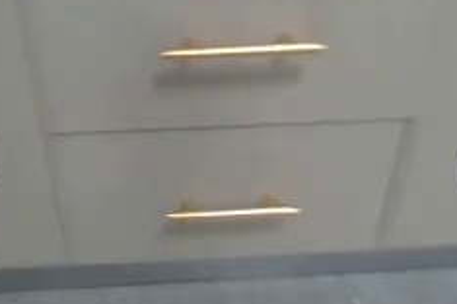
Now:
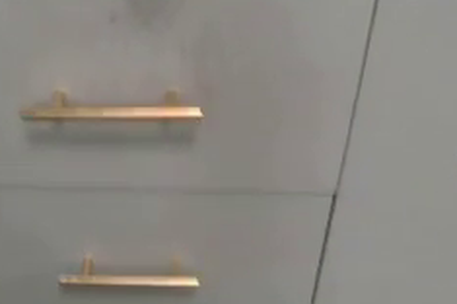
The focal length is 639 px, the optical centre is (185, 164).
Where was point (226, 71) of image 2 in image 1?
[332, 10]
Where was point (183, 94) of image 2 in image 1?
[295, 34]
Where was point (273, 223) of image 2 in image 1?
[354, 152]
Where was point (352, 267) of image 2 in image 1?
[416, 192]
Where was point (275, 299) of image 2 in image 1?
[347, 228]
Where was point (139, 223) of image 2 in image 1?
[239, 159]
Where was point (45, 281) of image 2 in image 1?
[146, 225]
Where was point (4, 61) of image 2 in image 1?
[147, 10]
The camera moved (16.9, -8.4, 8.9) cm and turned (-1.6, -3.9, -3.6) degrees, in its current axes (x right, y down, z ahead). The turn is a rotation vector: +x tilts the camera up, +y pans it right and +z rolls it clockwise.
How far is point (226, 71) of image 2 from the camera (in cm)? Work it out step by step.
Match in image 1: (332, 10)
Lens distortion: small
Without the rotation = (332, 10) rotated by (1.6, 3.9, 3.6) degrees = (390, -1)
Parallax in x = 390 - 226 = 164 px
Pixels from centre = 390 - 185 = 205 px
Depth = (focal length * move right - pixels from centre * move ahead) / parallax = (639 * 16.9 - 205 * 8.9) / 164 = (10799.1 - 1824.5) / 164 = 8974.6 / 164 = 54.7 cm
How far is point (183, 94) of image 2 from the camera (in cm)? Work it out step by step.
Match in image 1: (295, 34)
Lens distortion: small
Without the rotation = (295, 34) rotated by (1.6, 3.9, 3.6) degrees = (350, 22)
Parallax in x = 350 - 183 = 167 px
Pixels from centre = 350 - 185 = 165 px
Depth = (focal length * move right - pixels from centre * move ahead) / parallax = (639 * 16.9 - 165 * 8.9) / 167 = (10799.1 - 1468.5) / 167 = 9330.6 / 167 = 55.9 cm
